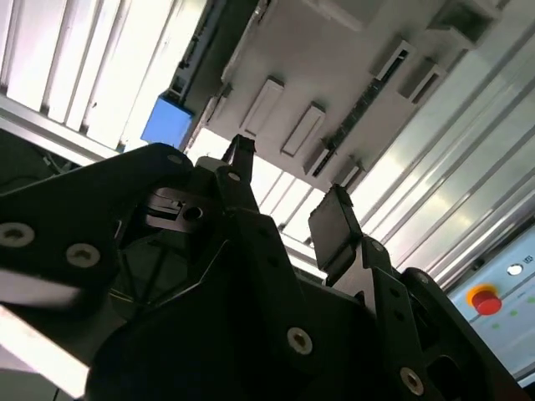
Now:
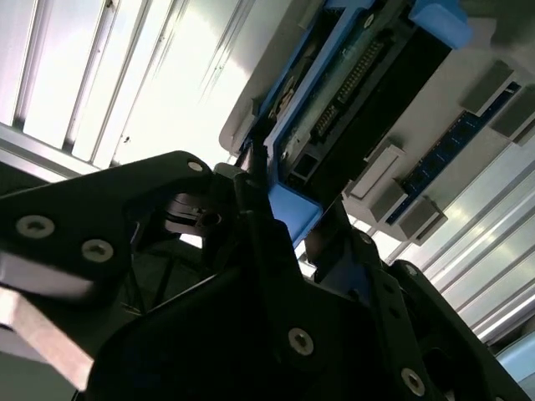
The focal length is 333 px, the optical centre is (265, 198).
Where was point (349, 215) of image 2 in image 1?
[288, 174]
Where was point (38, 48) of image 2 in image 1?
[16, 24]
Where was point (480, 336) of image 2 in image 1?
hidden
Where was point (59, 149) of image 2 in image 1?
[37, 111]
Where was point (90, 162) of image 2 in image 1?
[64, 123]
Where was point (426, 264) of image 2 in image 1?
[362, 221]
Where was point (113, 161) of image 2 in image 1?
[83, 124]
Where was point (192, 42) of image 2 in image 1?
[143, 20]
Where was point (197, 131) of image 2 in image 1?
[152, 97]
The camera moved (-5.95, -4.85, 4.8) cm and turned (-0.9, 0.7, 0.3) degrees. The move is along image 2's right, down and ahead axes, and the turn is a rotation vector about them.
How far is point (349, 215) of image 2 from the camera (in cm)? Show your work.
In image 1: (288, 174)
Lens distortion: small
With the camera's turn undone = (288, 174) rotated by (0.9, -0.7, -0.3) degrees = (284, 169)
Shift in x = 284 − 349 = -65 px
Pixels from centre = 284 − 265 = 19 px
Depth = (focal length × move right − pixels from centre × move ahead) / shift = (333 × (-5.95) − 19 × 4.8) / (-65) = (-1981.35 − 91.2) / (-65) = -2072.55 / (-65) = 31.9 cm
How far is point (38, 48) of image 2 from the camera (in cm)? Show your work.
In image 1: (16, 24)
Lens distortion: small
With the camera's turn undone = (16, 24) rotated by (0.9, -0.7, -0.3) degrees = (7, 17)
Shift in x = 7 − 38 = -31 px
Pixels from centre = 7 − 265 = -258 px
Depth = (focal length × move right − pixels from centre × move ahead) / shift = (333 × (-5.95) − (-258) × 4.8) / (-31) = (-1981.35 − (-1238.4)) / (-31) = -742.95 / (-31) = 24.0 cm
